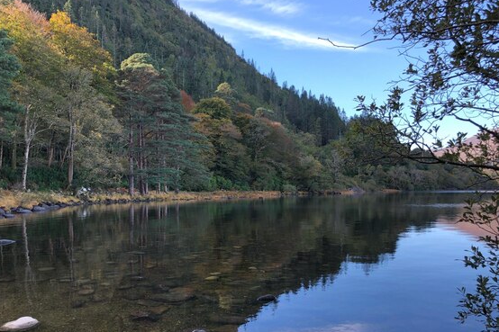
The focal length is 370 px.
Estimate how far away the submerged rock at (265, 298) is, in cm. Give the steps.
Endpoints: (256, 299), (276, 297)
True span ≈ 36.8 cm
Span in pixels = √((276 − 256)² + (299 − 297)²) = 20 px
Depth = focal length × true span / span in pixels = 370 × 36.8 / 20 = 680.8 cm
